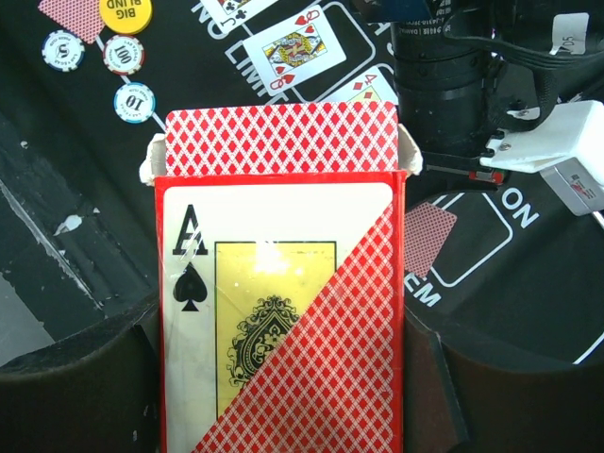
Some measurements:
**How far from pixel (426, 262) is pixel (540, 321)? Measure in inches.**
Roughly 5.6 inches

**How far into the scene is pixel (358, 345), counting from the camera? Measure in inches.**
Roughly 3.8 inches

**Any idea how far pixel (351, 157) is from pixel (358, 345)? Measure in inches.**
Roughly 1.8 inches

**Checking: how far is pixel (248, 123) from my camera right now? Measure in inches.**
Roughly 4.3 inches

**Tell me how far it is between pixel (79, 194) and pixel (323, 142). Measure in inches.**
Roughly 14.4 inches

